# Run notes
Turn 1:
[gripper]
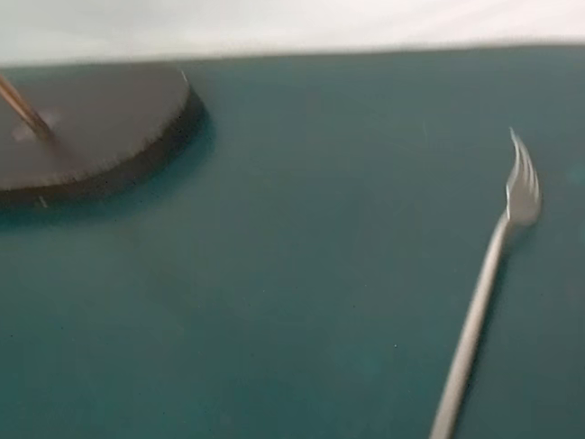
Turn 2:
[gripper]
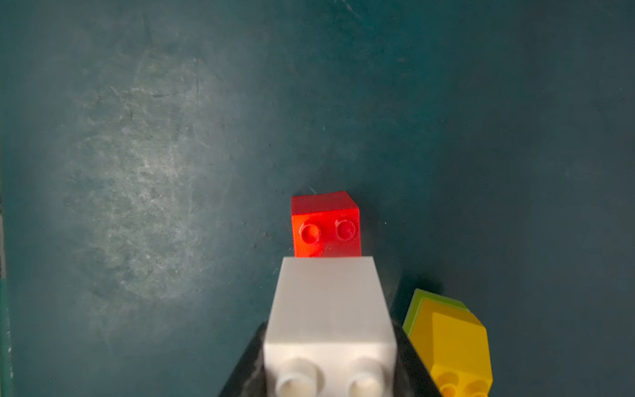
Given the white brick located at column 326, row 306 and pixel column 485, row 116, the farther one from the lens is pixel column 485, row 116.
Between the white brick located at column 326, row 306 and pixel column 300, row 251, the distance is 5.8 cm.
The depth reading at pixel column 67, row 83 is 15.4 cm.
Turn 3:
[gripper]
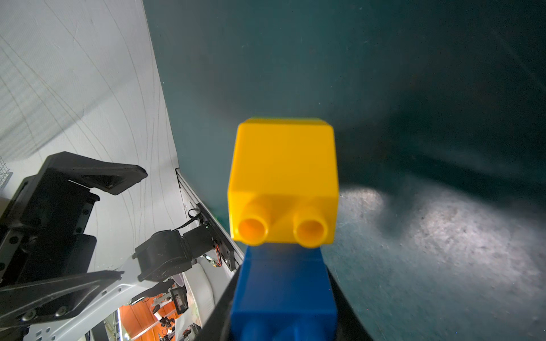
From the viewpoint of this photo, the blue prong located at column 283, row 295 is 6.4 cm away.
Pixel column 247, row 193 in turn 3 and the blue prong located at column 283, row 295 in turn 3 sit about 3.5 cm from each other.
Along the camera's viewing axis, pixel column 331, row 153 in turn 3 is 7.8 cm out.
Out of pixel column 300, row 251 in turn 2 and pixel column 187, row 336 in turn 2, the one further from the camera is pixel column 187, row 336 in turn 2.
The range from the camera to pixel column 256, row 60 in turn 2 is 16.4 cm.
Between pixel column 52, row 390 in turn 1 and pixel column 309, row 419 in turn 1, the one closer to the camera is pixel column 309, row 419 in turn 1.
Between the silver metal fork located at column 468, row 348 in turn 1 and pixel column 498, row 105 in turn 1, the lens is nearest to the silver metal fork located at column 468, row 348 in turn 1.
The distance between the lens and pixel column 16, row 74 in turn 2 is 15.1 cm.
